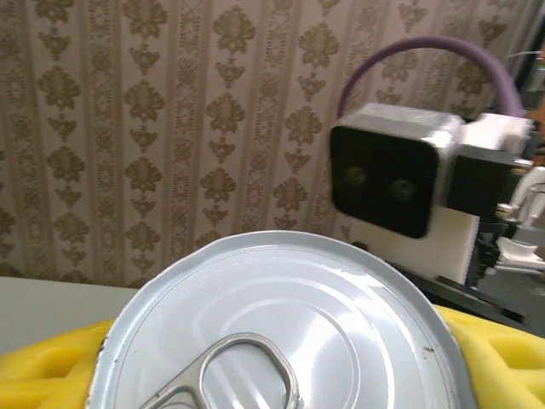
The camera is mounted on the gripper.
Seen from the camera, the surface at (475, 125) lies at a depth of 4.7 inches.
The distance between the lens and the surface at (259, 227) is 26.8 inches.
In camera coordinates, the surface at (293, 229) has a depth of 26.9 inches.
How much farther the surface at (249, 31) is than the surface at (242, 383) from the camera: 18.4 inches.
Ranking the surface at (120, 187) and the surface at (137, 31) by depth, the farther comes out as the surface at (120, 187).
